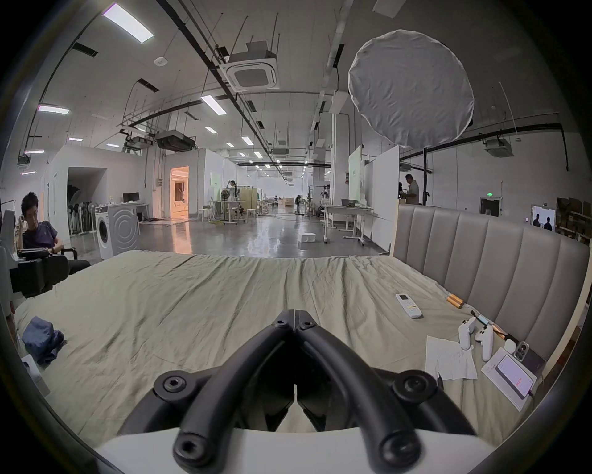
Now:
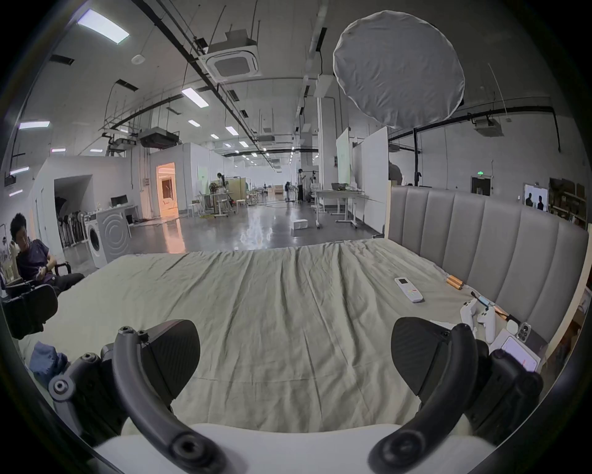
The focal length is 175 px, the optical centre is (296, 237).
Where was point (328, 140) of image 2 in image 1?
[341, 156]
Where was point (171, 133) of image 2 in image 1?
[187, 138]
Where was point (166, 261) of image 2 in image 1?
[173, 260]
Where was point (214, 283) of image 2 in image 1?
[219, 285]
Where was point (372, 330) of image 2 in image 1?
[369, 341]
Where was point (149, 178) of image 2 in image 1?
[162, 178]
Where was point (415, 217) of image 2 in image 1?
[420, 235]
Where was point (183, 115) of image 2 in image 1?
[200, 121]
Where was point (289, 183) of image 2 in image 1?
[299, 197]
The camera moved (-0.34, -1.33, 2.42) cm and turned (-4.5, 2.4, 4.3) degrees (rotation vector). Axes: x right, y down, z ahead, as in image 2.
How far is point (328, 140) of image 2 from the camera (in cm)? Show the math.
In image 1: (341, 156)
Lens distortion: too large to triangulate
Estimated depth: about 530.8 cm
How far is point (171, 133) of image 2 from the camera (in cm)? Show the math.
In image 1: (187, 138)
Lens distortion: too large to triangulate
Estimated depth: about 493.4 cm
